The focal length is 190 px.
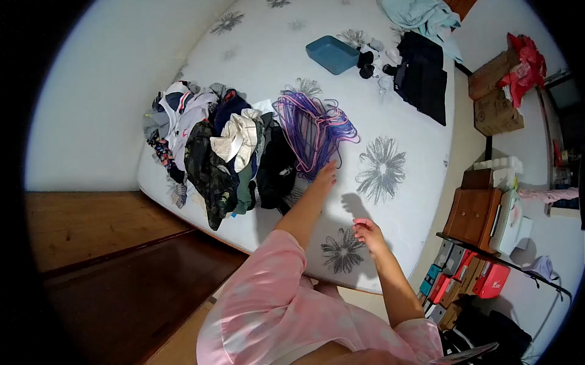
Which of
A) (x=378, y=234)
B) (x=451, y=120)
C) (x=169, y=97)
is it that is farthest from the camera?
(x=451, y=120)

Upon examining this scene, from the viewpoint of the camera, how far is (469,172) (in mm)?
1242

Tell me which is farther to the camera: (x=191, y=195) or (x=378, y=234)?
(x=191, y=195)

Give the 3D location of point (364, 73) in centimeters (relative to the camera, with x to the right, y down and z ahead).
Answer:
(28.7, -60.4, 82.1)

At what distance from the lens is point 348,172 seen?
829 mm

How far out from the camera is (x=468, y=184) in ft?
3.926

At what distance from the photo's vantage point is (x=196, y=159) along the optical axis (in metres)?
0.545

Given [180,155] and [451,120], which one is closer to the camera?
[180,155]

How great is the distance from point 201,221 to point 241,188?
0.396m

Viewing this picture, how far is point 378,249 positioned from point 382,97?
764mm

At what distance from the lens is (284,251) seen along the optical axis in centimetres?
34.7

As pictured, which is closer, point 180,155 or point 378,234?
point 378,234

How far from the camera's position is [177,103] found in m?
0.695

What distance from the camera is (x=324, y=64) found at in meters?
0.814

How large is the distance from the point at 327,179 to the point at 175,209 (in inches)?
33.31

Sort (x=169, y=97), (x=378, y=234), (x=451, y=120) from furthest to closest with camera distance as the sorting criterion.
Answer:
(x=451, y=120)
(x=169, y=97)
(x=378, y=234)

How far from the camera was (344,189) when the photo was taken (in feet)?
2.705

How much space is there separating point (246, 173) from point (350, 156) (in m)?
0.464

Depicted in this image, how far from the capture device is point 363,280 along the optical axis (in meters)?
0.809

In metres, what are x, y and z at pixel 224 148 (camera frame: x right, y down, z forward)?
(-0.283, -0.134, 0.565)

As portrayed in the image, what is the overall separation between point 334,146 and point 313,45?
58.2 cm

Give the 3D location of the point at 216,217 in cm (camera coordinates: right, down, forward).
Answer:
(-33.0, 10.3, 60.2)

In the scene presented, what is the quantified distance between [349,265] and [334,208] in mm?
287
